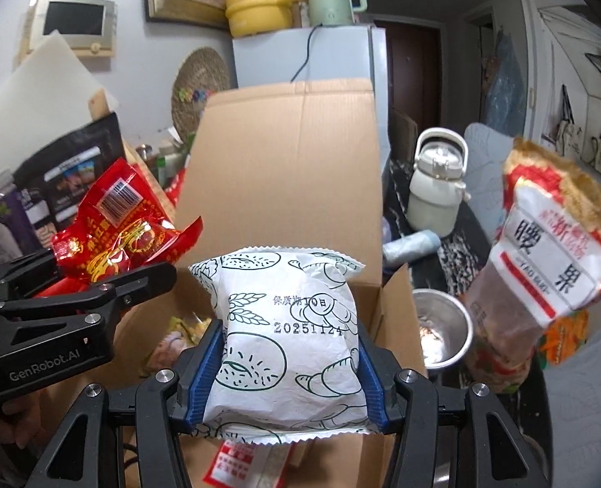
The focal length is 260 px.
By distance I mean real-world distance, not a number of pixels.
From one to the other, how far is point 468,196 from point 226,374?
49.0 cm

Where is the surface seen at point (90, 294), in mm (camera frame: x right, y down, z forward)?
(-93, 22, 85)

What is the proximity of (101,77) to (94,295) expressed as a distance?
0.557 meters

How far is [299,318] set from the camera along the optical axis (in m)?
0.089

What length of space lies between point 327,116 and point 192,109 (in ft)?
1.132

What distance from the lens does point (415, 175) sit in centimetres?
40.7

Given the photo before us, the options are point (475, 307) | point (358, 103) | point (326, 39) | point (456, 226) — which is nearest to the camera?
point (475, 307)

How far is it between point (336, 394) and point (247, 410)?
0.100 ft

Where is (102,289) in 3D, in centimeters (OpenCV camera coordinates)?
(-9.0, 2.0, 9.2)

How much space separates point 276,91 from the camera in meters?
0.298

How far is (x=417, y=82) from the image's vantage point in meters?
2.747

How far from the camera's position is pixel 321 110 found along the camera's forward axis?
27.8cm

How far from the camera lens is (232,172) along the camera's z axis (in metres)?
0.277

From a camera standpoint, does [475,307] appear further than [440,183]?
No

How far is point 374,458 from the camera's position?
0.130 m

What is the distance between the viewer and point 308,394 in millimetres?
76

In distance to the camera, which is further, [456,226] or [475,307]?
[456,226]
